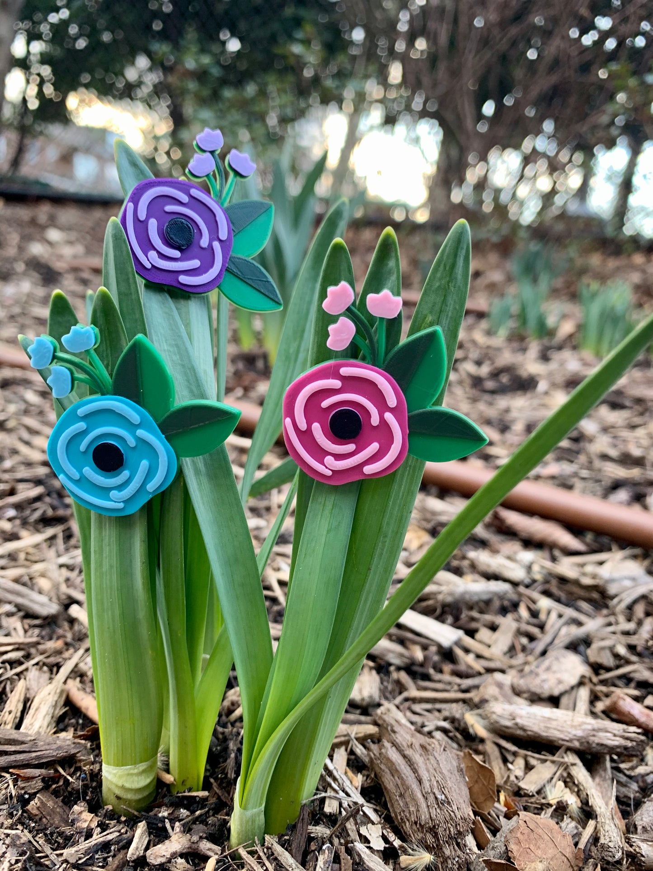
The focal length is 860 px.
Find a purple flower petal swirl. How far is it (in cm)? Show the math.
Pixel: (177, 234)
Edges: (137, 185), (218, 284)
Size in pixels = sqrt((218 - 137)^2 + (284 - 185)^2) = 128 px
Real size: about 2.8 cm
Distance from the camera = focal length * real size / size in pixels = 860 * 2.8 / 128 = 18.8 cm
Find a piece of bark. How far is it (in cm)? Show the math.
Pixel: (601, 810)
Edges: (570, 750), (618, 860)
Size in pixels = sqrt((618 - 570)^2 + (860 - 750)^2) = 120 px
Real size: about 3.1 cm
Distance from the camera = focal length * real size / size in pixels = 860 * 3.1 / 120 = 22.2 cm
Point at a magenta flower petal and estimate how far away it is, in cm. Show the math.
Pixel: (345, 422)
Edges: (284, 398), (407, 446)
Size in pixels = sqrt((407 - 284)^2 + (446 - 398)^2) = 132 px
Real size: about 2.7 cm
Distance from the camera = focal length * real size / size in pixels = 860 * 2.7 / 132 = 17.6 cm
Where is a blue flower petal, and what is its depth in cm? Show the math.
Pixel: (110, 455)
Edges: (58, 421), (165, 489)
Size in pixels = sqrt((165 - 58)^2 + (489 - 421)^2) = 127 px
Real size: about 2.6 cm
Distance from the camera = focal length * real size / size in pixels = 860 * 2.6 / 127 = 17.6 cm
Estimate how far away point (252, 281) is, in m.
0.199
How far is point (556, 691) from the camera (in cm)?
26.3
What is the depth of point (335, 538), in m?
0.175
